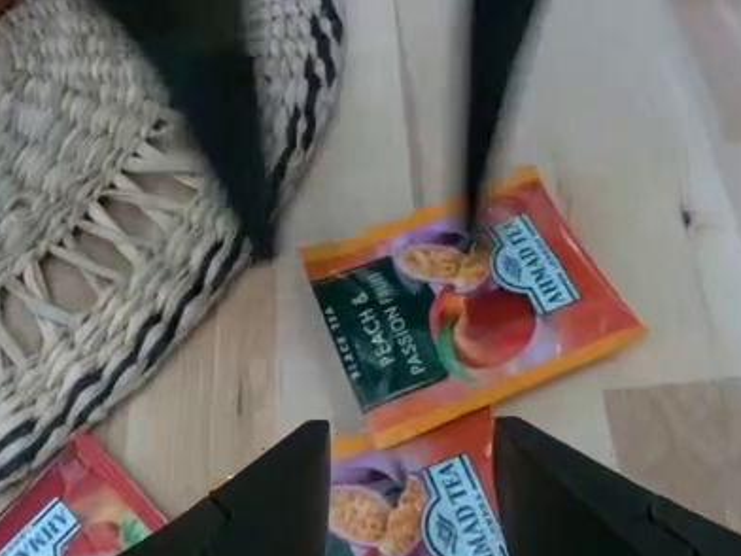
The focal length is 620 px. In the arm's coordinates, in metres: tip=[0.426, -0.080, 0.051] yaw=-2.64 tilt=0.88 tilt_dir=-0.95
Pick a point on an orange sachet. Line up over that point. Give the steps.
Orange sachet: at (414, 545)
Going straight down, the gripper lands at: (428, 515)
Error right in the image ≈ -0.003 m
Error up in the image ≈ -0.007 m
Image right, in the arm's axes = (cos(yaw), sin(yaw)) = (cos(-2.64), sin(-2.64)) = (-0.877, -0.481)
Image up, in the arm's axes = (-sin(yaw), cos(yaw)) = (0.481, -0.877)
Move = error right × image right + error up × image up = -0.003 × (-0.877, -0.481) + (-0.007) × (0.481, -0.877) = (-0.001, 0.008) m
New position = tip + move = (0.426, -0.080) + (-0.001, 0.008) = (0.425, -0.072) m
Distance to move = √((-0.001)² + 0.008²) = 0.008 m
Lined up already (within 0.02 m)? 0.008 < 0.02, so yes
